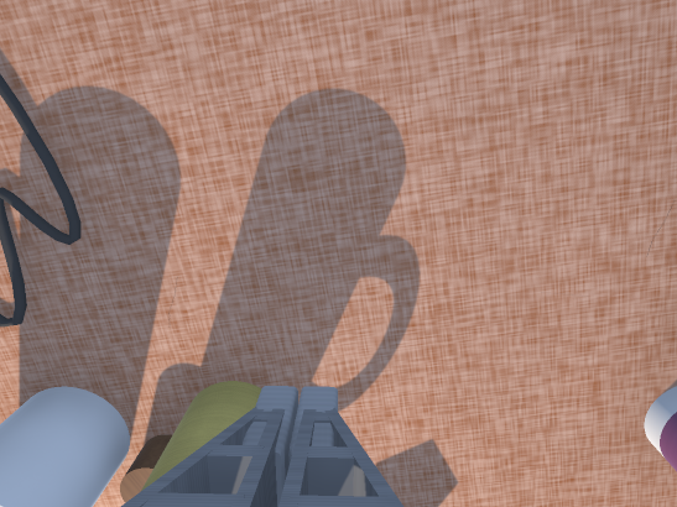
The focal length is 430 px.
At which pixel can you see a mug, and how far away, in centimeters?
[40,468], 23.3 centimeters

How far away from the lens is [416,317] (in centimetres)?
26.0

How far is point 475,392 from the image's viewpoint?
0.903ft

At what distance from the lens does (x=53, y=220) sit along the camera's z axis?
9.84 inches

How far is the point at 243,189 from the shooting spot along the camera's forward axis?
24.0 cm

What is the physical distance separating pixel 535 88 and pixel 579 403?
19.9 centimetres

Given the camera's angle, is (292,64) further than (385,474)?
No

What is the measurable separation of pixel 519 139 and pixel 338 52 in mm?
106

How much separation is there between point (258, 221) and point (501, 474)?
0.237 m

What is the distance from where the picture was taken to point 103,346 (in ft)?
0.902

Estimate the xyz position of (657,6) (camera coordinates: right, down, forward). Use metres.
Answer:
(0.157, -0.121, 0.202)

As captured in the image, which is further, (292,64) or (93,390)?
(93,390)

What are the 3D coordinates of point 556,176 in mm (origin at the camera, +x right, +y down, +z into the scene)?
(120, -43, 230)

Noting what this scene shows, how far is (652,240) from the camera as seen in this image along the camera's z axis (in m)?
0.239

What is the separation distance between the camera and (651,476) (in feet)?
0.954

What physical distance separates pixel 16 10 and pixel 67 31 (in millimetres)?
26

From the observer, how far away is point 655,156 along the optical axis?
0.224 meters
